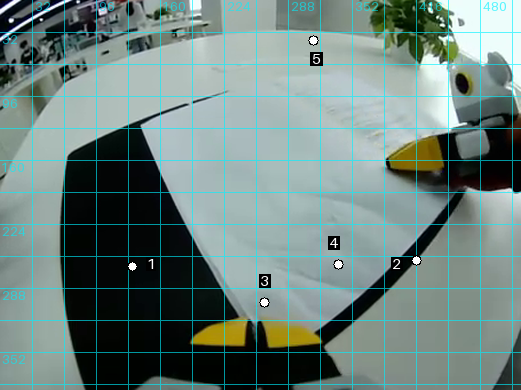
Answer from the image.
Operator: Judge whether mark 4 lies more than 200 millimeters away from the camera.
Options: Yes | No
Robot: No
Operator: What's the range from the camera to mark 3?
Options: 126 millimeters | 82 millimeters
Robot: 126 millimeters
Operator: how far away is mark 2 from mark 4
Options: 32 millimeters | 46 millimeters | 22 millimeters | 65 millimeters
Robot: 65 millimeters
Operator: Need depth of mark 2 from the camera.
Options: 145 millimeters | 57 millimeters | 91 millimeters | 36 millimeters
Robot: 145 millimeters
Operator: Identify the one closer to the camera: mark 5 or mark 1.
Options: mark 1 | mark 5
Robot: mark 1
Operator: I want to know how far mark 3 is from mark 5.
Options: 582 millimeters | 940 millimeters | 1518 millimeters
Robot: 940 millimeters
